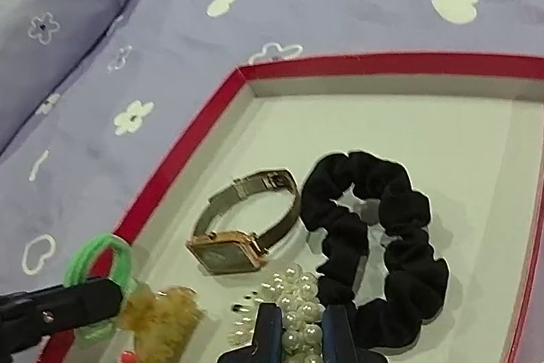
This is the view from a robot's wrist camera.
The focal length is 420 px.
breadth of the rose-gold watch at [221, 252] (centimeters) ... 6.9
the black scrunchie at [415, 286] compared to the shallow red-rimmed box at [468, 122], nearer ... black scrunchie
